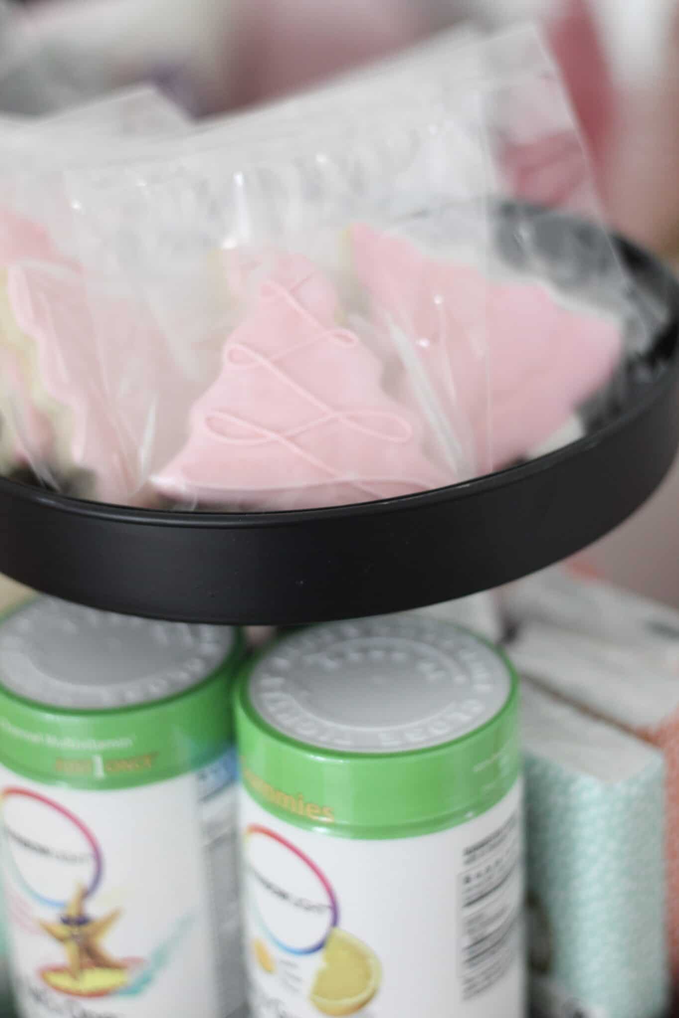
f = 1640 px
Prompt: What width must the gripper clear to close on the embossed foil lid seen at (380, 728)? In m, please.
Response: 0.076

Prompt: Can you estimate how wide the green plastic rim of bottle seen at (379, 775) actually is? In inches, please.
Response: 2.9

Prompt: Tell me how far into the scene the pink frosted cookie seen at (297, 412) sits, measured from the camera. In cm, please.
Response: 41.6

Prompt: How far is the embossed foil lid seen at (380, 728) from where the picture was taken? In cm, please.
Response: 44.6

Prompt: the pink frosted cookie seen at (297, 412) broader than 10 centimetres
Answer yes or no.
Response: no

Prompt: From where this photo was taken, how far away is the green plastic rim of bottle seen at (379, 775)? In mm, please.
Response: 430

